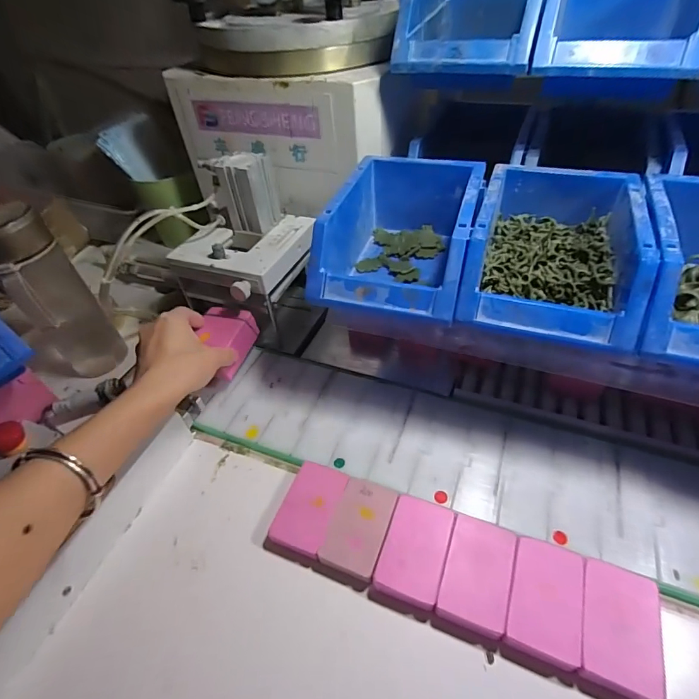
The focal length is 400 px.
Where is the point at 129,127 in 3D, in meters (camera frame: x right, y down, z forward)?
(-0.314, -0.318, 0.590)

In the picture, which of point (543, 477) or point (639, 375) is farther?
point (543, 477)

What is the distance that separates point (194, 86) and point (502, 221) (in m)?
0.37

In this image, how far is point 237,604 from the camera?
1.017ft

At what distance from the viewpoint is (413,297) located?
1.039ft

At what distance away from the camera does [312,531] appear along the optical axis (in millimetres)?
321

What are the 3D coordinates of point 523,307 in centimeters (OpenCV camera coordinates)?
(12.9, -3.1, 29.6)

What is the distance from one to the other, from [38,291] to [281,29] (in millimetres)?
367

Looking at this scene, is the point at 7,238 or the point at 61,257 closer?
the point at 7,238

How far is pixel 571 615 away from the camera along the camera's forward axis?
0.880 ft

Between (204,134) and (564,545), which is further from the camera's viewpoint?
(204,134)

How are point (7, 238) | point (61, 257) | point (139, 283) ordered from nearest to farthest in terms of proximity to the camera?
point (7, 238), point (61, 257), point (139, 283)

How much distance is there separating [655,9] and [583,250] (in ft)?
0.92

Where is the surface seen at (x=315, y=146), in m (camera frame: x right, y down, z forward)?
(-0.037, -0.227, 0.454)

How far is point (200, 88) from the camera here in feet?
1.51

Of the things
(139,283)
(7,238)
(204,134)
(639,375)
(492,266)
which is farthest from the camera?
(139,283)

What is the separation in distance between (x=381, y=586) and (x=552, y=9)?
472 millimetres

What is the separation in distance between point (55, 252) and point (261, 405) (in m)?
0.28

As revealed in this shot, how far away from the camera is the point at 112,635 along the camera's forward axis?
30.3cm

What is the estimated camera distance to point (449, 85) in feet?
1.77

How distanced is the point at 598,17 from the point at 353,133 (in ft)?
0.93

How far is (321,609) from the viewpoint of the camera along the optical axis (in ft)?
0.99

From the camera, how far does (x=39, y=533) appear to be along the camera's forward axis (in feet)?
0.76
